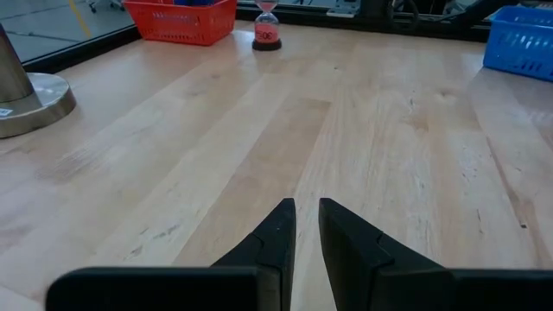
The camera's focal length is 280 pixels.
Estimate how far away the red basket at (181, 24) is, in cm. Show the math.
True span: about 15.5 cm
Edge pixels: (135, 22), (233, 22)
Apparent span = 233 - 135 = 98 px
Depth = focal length * true span / apparent span = 280 * 15.5 / 98 = 44.3 cm
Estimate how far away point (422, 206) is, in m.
0.182
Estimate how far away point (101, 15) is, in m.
3.672
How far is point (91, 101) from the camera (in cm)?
29.5
